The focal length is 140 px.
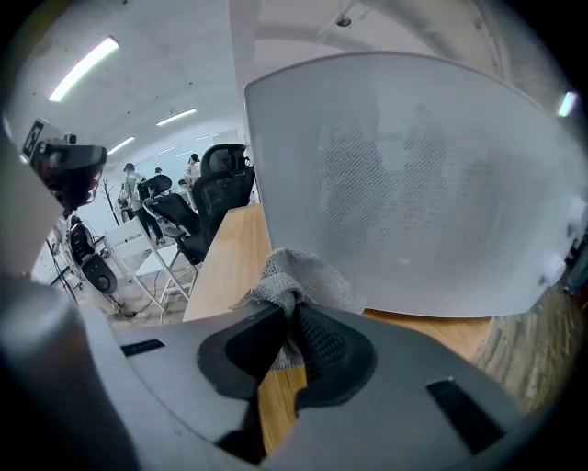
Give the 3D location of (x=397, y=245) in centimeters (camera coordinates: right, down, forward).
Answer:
(9.6, 1.0, 11.1)

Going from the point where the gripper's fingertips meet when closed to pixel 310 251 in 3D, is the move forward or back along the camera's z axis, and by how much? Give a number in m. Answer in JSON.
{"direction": "forward", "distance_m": 0.050}

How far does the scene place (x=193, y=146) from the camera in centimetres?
379.4

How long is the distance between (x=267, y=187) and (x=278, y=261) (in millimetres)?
76

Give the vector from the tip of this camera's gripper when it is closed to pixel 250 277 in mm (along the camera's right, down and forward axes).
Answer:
(-76, 29, 151)

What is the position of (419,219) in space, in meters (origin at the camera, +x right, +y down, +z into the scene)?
(0.105, -0.013, 0.092)

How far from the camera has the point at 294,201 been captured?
0.439 feet

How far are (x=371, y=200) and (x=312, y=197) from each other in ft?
0.167

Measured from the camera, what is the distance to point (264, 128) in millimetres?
107

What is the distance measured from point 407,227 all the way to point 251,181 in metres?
1.010

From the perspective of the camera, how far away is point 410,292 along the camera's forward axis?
0.414 feet

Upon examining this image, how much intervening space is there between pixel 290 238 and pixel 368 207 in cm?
8.8

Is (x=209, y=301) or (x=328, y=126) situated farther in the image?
(x=209, y=301)

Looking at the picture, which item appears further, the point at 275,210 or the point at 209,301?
the point at 209,301

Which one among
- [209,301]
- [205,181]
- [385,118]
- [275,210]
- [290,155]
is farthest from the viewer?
[205,181]

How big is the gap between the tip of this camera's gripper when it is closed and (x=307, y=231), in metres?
0.072

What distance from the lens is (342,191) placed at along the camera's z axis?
0.111 metres

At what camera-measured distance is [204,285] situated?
244mm

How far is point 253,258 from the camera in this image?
0.309 meters

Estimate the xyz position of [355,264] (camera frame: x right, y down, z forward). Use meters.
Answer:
(0.066, 0.032, 0.141)

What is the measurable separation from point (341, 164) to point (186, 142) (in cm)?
600.4

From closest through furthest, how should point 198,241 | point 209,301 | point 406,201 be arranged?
1. point 406,201
2. point 209,301
3. point 198,241

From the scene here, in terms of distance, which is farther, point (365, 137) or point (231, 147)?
point (231, 147)

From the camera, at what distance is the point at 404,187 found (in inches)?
3.44

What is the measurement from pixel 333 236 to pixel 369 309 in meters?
0.129

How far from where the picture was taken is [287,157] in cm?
11.4

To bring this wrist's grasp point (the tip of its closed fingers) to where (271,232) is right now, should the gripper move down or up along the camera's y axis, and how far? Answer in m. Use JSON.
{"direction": "up", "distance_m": 0.056}
